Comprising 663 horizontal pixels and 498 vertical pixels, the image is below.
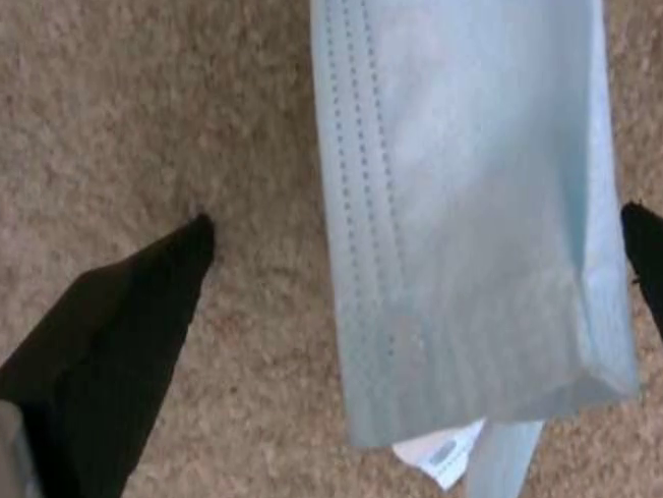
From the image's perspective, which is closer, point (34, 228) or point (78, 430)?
point (78, 430)

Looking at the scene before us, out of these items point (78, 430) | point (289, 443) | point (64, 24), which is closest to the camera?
point (78, 430)

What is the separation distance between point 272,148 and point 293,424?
5.5 centimetres

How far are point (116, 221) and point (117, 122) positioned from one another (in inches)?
0.67

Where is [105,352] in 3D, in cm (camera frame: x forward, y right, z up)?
(7.9, -3.4, -1.2)

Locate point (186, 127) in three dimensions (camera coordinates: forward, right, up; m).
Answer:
(0.114, -0.032, 0.020)

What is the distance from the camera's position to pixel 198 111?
0.373ft

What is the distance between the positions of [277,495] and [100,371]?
7.3 cm

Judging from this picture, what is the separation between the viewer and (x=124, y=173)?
116mm

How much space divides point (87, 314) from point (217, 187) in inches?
1.64

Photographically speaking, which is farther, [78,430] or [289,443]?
[289,443]

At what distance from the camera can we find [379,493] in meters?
0.139

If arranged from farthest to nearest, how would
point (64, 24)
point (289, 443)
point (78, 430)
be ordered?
1. point (289, 443)
2. point (64, 24)
3. point (78, 430)

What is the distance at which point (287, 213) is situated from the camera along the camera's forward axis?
0.394 ft

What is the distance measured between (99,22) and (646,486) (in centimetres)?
17.1

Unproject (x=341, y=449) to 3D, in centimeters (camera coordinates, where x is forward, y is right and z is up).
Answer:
(13.6, 0.3, -4.1)

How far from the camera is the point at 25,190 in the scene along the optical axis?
117mm

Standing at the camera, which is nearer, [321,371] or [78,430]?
[78,430]

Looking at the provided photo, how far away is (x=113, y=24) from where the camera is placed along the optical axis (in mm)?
109

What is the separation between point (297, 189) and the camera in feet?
0.390

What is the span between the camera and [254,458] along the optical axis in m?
0.135

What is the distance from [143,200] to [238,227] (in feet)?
0.070

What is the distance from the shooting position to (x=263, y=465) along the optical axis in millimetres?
136
